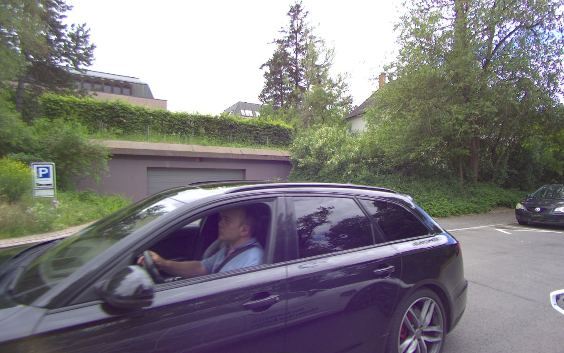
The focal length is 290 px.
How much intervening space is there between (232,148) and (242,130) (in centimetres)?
239

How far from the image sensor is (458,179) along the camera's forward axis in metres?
13.7

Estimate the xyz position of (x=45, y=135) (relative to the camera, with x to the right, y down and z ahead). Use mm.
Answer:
(-9725, -1680, 11764)

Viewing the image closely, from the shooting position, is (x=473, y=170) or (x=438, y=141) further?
(x=473, y=170)

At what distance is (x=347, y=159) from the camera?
49.0 ft

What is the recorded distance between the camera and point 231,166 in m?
17.9

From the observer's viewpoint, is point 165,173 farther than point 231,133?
No

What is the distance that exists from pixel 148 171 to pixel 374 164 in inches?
467

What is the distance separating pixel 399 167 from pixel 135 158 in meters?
13.1

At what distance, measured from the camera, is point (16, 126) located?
10570 millimetres

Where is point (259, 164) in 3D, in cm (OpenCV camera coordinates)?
(-156, -89, 1852)

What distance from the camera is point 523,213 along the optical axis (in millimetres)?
10092

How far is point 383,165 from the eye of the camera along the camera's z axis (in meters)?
14.0

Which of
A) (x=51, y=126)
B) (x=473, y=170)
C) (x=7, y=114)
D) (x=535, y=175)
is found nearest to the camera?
(x=7, y=114)

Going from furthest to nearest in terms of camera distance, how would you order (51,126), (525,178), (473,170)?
(525,178)
(473,170)
(51,126)

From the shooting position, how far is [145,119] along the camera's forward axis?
54.5ft

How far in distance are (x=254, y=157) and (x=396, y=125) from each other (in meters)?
8.75

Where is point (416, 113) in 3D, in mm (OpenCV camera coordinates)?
(5333, -2515, 11664)

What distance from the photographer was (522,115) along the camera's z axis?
591 inches

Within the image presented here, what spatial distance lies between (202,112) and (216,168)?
11.7 ft

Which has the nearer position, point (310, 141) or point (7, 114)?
point (7, 114)

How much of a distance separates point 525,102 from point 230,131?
15330 millimetres

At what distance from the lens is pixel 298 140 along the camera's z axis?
59.3ft
